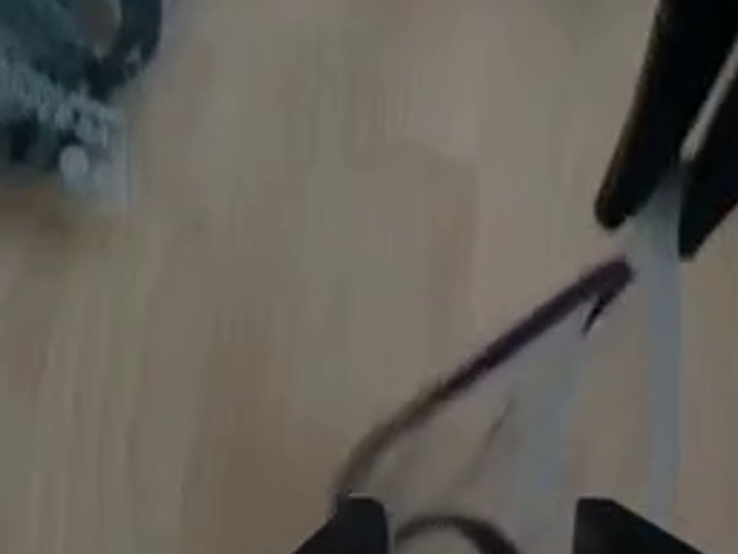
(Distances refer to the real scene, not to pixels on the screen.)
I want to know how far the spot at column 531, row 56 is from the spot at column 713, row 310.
roughly 12.2 cm
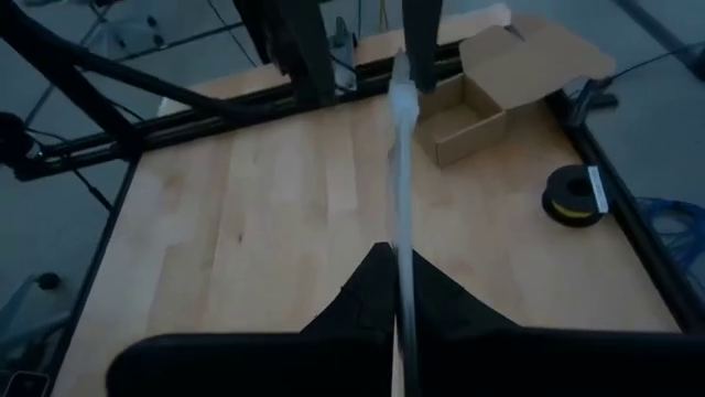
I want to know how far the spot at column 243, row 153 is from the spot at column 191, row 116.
roughly 16.1 cm
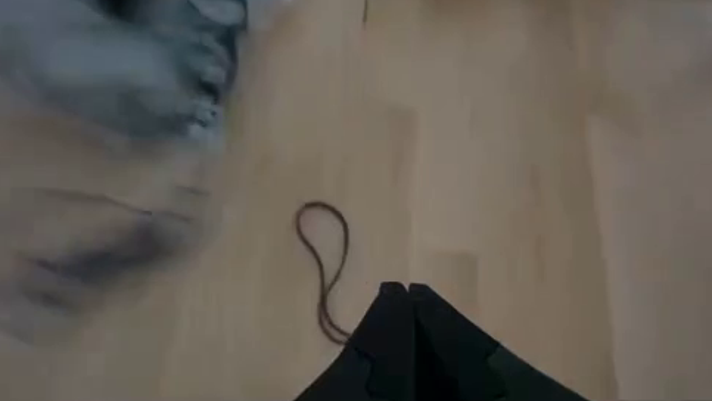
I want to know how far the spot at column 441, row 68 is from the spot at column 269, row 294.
roughly 20.3 cm
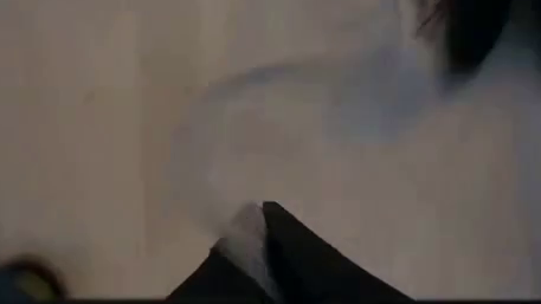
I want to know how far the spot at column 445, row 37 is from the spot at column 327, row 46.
roughly 8.1 cm
